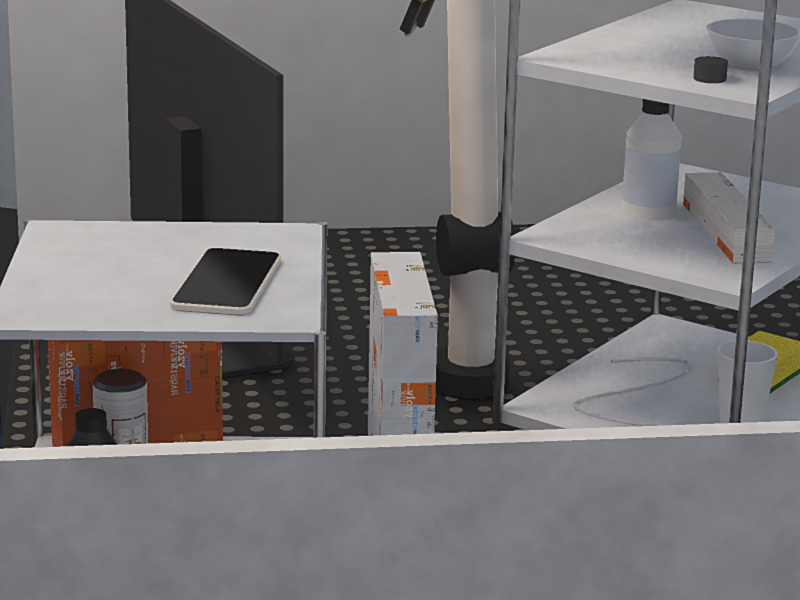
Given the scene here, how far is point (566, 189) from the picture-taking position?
9.677ft

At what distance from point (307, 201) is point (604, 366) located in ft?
2.09

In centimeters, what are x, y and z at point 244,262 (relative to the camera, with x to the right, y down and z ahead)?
(-15.2, -3.7, 202.1)

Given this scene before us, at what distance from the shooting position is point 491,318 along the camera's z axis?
236.5cm

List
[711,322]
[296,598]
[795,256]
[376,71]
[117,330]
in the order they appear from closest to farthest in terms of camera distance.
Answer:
[296,598]
[117,330]
[795,256]
[711,322]
[376,71]

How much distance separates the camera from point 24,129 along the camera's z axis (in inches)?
110.88

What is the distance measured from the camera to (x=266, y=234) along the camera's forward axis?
212.4 cm

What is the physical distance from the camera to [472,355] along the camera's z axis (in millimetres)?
2370

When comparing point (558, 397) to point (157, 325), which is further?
point (558, 397)

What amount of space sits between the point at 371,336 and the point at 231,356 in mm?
419

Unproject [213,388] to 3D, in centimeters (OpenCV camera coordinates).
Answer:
(-19.1, 9.1, 212.6)

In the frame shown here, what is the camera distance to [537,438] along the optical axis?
4.987 feet

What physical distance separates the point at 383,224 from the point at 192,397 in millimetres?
859

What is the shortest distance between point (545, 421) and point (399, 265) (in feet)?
1.12

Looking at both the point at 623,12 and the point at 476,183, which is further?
the point at 623,12

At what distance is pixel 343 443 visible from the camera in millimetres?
1505

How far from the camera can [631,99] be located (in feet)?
9.56
